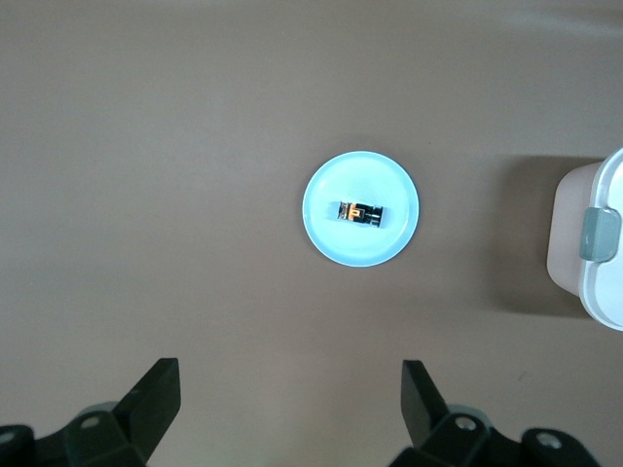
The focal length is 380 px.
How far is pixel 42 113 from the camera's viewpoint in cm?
64.8

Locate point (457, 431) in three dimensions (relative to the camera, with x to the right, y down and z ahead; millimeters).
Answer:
(39, 53, 102)

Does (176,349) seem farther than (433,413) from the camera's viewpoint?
Yes

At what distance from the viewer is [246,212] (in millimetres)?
640

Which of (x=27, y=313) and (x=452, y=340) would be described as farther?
(x=27, y=313)

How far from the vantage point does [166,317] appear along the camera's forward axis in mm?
671

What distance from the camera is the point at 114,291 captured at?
2.208ft

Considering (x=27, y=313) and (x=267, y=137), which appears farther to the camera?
(x=27, y=313)

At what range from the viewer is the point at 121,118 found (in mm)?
639

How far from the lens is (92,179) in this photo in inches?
25.74

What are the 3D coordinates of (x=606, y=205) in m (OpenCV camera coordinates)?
(0.351, -0.038, 0.448)

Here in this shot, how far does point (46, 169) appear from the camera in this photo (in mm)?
658

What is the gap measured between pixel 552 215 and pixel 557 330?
19.2 cm

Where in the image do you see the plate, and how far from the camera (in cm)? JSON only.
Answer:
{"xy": [331, 238], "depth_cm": 63.0}

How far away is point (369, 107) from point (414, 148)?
0.098m

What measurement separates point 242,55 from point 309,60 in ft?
0.358

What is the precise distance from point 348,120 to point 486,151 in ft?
0.739

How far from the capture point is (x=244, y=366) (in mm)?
670
